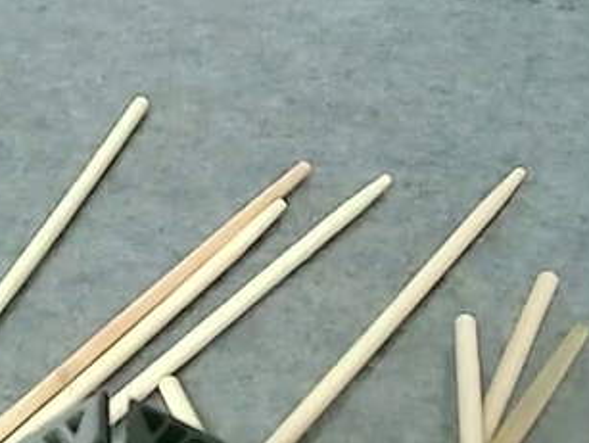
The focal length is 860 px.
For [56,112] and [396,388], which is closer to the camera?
[396,388]

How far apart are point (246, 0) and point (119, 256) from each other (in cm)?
13.1

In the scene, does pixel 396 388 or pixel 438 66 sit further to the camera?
pixel 438 66

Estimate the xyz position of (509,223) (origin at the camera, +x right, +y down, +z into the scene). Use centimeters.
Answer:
(6.4, 0.1, 27.2)

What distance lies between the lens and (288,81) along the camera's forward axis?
0.311m

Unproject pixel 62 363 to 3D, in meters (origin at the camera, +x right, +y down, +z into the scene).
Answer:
(-0.064, 0.039, 0.231)

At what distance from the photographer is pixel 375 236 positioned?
0.872ft

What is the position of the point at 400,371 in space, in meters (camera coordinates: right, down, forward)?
(0.028, 0.040, 0.236)

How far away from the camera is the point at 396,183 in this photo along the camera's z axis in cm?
28.1

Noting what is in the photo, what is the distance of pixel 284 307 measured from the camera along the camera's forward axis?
0.813 ft

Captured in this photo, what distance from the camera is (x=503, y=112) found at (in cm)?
30.3

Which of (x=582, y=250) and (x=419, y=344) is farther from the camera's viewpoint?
(x=582, y=250)

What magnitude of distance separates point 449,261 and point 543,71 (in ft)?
0.313

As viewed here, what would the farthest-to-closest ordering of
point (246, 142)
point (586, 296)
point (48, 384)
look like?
1. point (246, 142)
2. point (586, 296)
3. point (48, 384)

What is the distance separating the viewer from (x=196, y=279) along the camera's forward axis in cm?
24.8

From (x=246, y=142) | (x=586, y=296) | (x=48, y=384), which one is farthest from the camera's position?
(x=246, y=142)

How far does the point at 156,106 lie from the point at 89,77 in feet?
0.098

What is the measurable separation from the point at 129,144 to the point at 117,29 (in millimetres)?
63

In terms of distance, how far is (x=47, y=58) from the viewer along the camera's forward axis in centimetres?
31.6

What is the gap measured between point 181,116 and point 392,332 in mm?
109

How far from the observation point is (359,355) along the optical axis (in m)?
0.235

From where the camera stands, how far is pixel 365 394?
0.231m

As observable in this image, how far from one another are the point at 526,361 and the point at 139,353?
10.4cm
